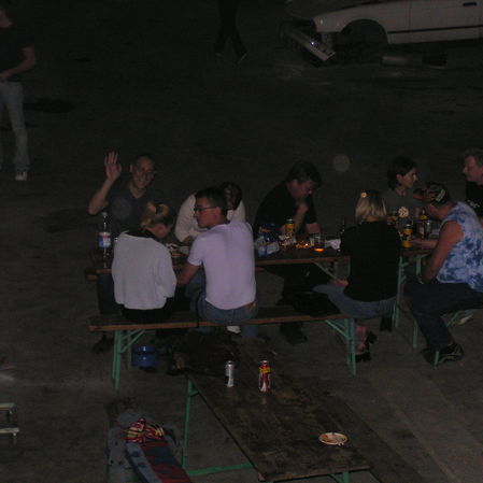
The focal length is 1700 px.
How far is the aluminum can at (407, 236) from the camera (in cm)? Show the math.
Edge pixels: (407, 224), (406, 248)
True size ≈ 18.9 cm
Size in pixels = sqrt((407 - 406)^2 + (248 - 224)^2) = 24 px
Depth = focal length * true size / size in pixels = 1700 * 18.9 / 24 = 1338.7 cm
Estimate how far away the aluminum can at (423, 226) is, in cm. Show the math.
Edge pixels: (422, 215), (423, 238)
True size ≈ 18.1 cm
Size in pixels = sqrt((423 - 422)^2 + (238 - 215)^2) = 23 px
Depth = focal length * true size / size in pixels = 1700 * 18.1 / 23 = 1337.8 cm
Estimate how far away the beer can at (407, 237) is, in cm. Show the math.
Edge pixels: (407, 223), (406, 248)
True size ≈ 19.4 cm
Size in pixels = sqrt((407 - 406)^2 + (248 - 223)^2) = 25 px
Depth = focal length * true size / size in pixels = 1700 * 19.4 / 25 = 1319.2 cm
